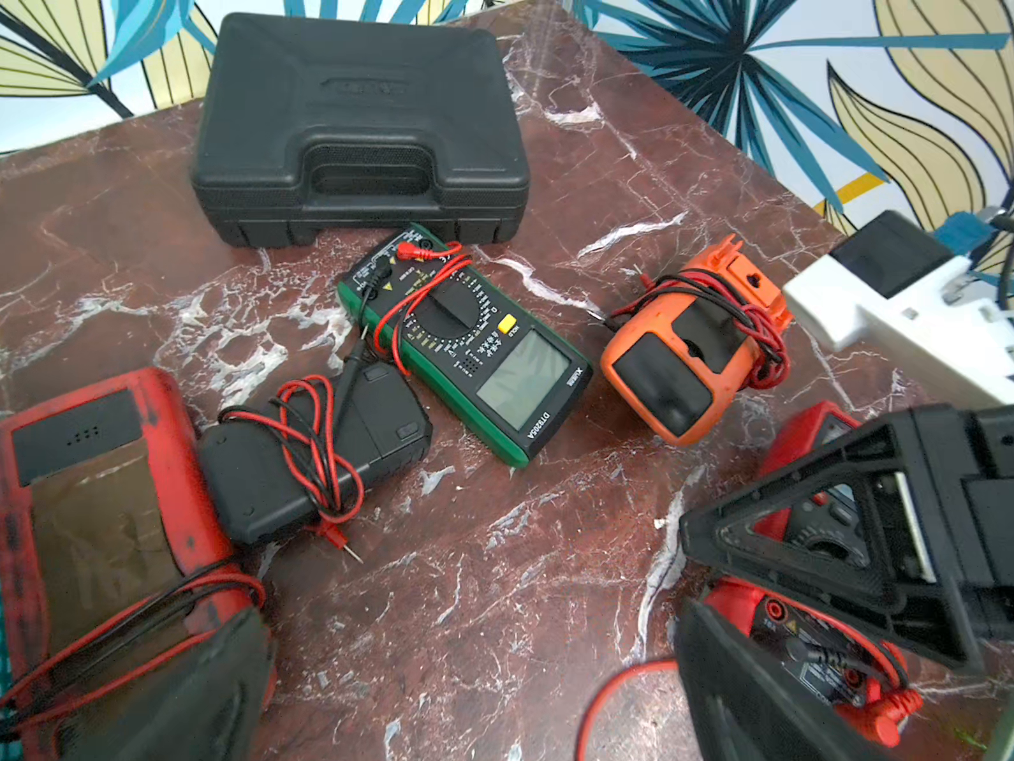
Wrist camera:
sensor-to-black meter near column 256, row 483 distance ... 22.2 centimetres
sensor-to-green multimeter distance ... 27.9 centimetres
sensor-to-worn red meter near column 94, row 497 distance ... 21.1 centimetres
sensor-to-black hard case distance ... 30.9 centimetres
